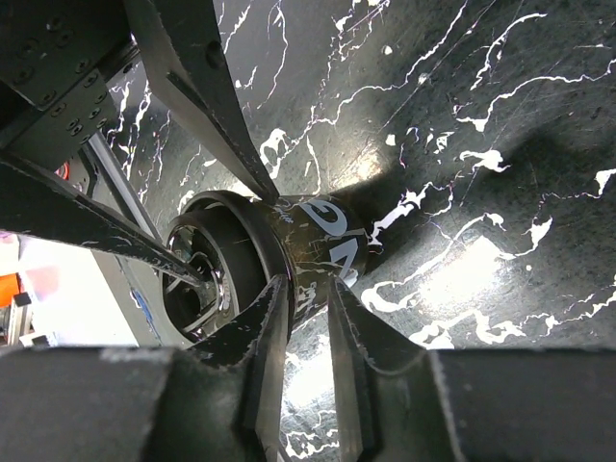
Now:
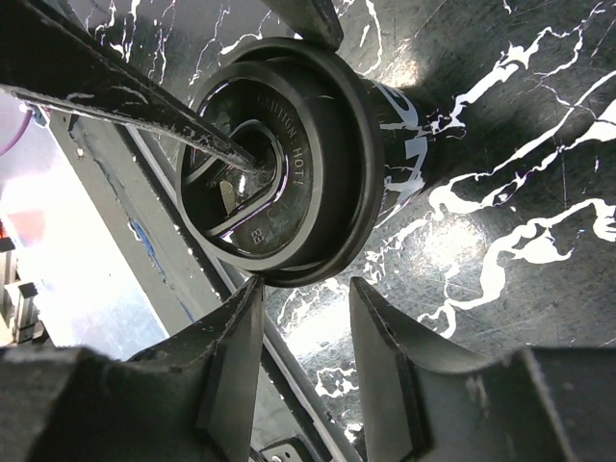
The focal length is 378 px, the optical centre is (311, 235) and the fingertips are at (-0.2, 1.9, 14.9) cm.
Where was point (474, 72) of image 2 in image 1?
[385, 206]
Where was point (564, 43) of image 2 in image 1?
[442, 194]
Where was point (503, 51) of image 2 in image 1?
[403, 194]
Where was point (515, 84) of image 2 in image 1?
[413, 218]
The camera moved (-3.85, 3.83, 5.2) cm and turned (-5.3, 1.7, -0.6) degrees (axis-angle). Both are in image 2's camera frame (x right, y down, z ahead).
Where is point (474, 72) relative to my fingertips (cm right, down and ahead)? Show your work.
Same point in image 1: (385, 206)
Lens distortion: small
Without the rotation = (385, 206) rotated by (5.3, -1.7, 0.6) degrees = (375, 171)
Parallax in x = 375 − 474 = -99 px
Pixels from centre = 375 − 311 = 64 px
Depth = (focal length × move right − pixels from centre × move ahead) ÷ parallax = (378 × (-3.85) − 64 × 5.2) ÷ (-99) = (-1455.3 − 332.8) ÷ (-99) = -1788.1 ÷ (-99) = 18.1 cm
Right of the camera = (x − centre x) × depth ÷ focal length = (474 − 311) × 18.1 ÷ 378 = 7.8 cm
Down from the camera = (y − centre y) × depth ÷ focal length = (72 − 235) × 18.1 ÷ 378 = -7.8 cm
From the fingertips = (right, down, depth) − fingertips = (7.8, -7.8, 18.1) − (-0.2, 1.9, 14.9) = (8.0, -9.7, 3.2) cm
Between the fingers? no
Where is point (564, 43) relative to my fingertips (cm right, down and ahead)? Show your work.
Same point in image 1: (442, 194)
Lens distortion: small
Without the rotation = (442, 194) rotated by (5.3, -1.7, 0.6) degrees = (432, 160)
Parallax in x = 432 − 564 = -132 px
Pixels from centre = 432 − 311 = 121 px
Depth = (focal length × move right − pixels from centre × move ahead) ÷ parallax = (378 × (-3.85) − 121 × 5.2) ÷ (-132) = (-1455.3 − 629.2) ÷ (-132) = -2084.5 ÷ (-132) = 15.8 cm
Right of the camera = (x − centre x) × depth ÷ focal length = (564 − 311) × 15.8 ÷ 378 = 10.6 cm
Down from the camera = (y − centre y) × depth ÷ focal length = (43 − 235) × 15.8 ÷ 378 = -8.0 cm
From the fingertips = (right, down, depth) − fingertips = (10.6, -8.0, 15.8) − (-0.2, 1.9, 14.9) = (10.8, -9.9, 0.9) cm
Between the fingers? no
